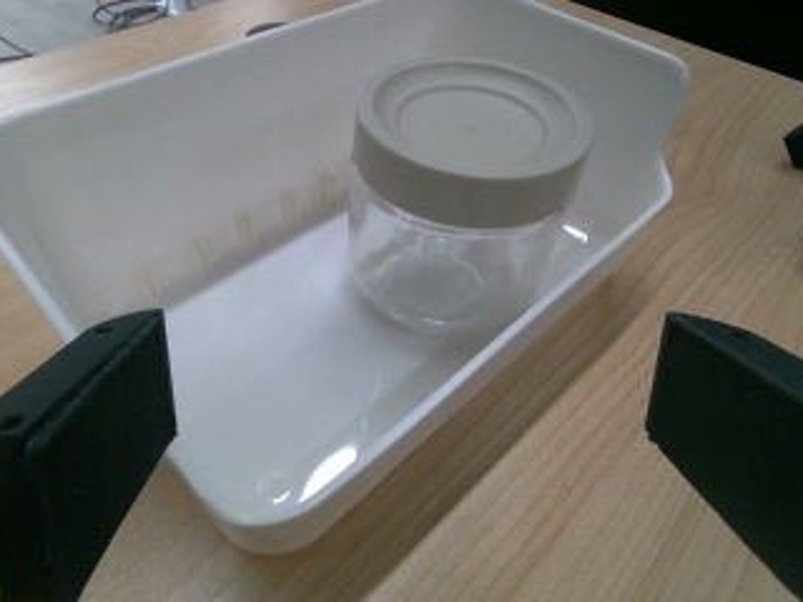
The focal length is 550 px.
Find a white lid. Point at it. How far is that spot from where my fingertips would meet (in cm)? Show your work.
Where the fingertips would meet: pixel (410, 337), depth ≈ 11.4 cm
White lid: pixel (473, 139), depth ≈ 18.1 cm
Ahead = object depth - fingertip depth = 18.1 - 11.4 = 6.7 cm
Right of the fingertips ≈ 2.7 cm
Down from the fingertips ≈ -6.1 cm
Straight-line distance = sqrt(ahead^2 + right^2 + down^2) = sqrt(6.7^2 + 2.7^2 + (-6.1)^2) = 9.5 cm
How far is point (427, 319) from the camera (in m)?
0.207
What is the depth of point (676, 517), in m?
0.184
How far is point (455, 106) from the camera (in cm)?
19.3
